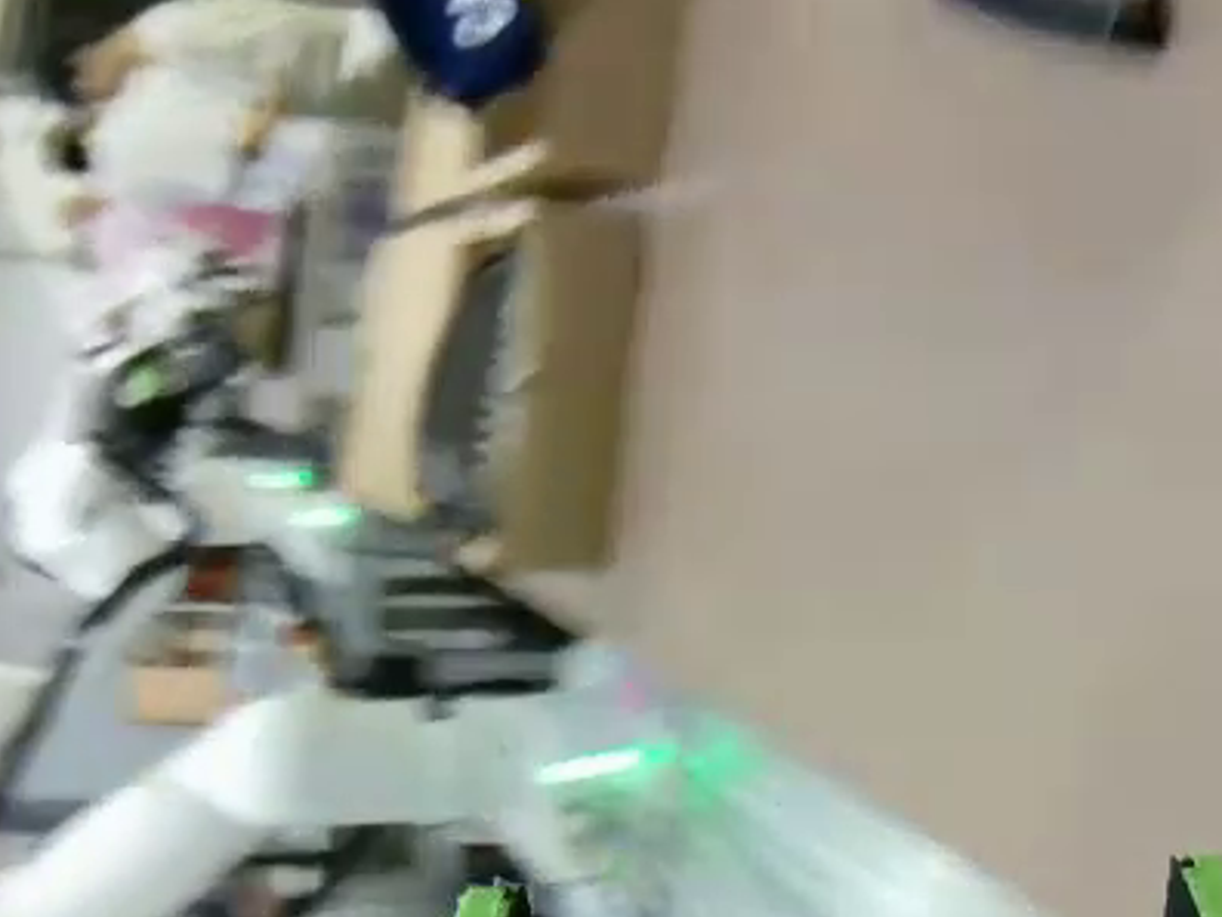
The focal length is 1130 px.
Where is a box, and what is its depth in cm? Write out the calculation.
Location: (461, 418)
Edge pixels: (468, 564), (509, 202)
Apparent span = √((509 − 468)² + (564 − 202)²) = 364 px
Real span ≈ 25.6 cm
Depth = focal length × real span / apparent span = 1130 × 25.6 / 364 = 79.5 cm
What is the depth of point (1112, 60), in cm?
38.8
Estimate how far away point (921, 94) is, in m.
0.49
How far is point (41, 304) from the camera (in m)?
5.03
